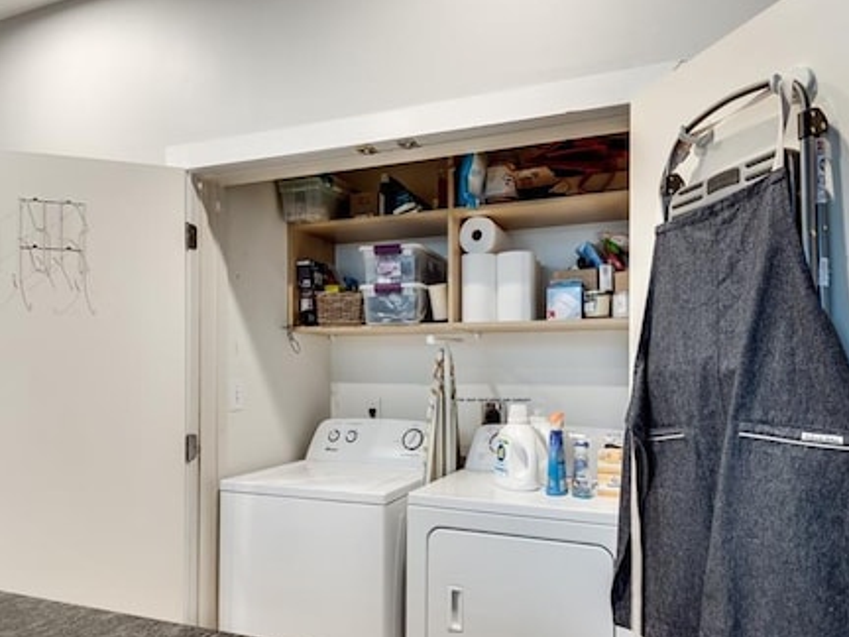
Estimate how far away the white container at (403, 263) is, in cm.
228.7
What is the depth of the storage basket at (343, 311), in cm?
236.7
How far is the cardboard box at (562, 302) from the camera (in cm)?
203.5
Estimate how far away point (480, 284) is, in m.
2.125
